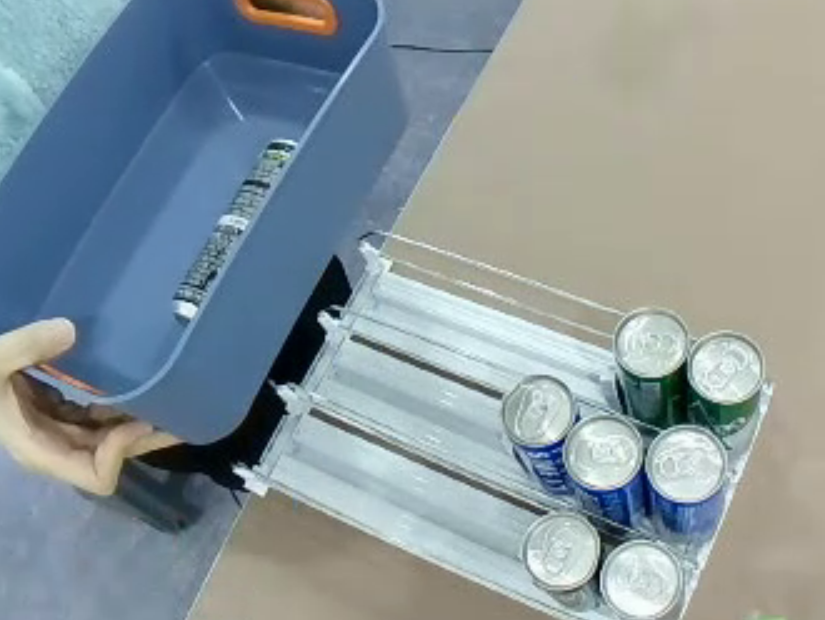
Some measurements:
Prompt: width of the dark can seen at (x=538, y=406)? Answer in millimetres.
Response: 40 millimetres

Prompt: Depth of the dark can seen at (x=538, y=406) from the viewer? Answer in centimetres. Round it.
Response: 59 centimetres

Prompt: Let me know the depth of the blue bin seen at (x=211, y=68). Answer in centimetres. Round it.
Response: 64 centimetres

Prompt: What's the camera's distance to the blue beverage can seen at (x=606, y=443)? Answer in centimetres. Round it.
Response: 57 centimetres

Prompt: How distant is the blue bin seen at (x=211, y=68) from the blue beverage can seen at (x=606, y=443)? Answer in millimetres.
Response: 408 millimetres

